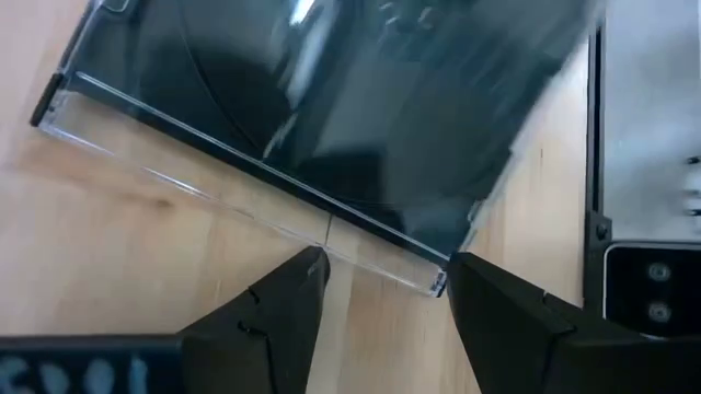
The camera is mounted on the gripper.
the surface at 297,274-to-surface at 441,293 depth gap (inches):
2.1
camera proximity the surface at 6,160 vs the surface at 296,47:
surface at 6,160
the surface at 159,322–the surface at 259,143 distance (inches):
2.2
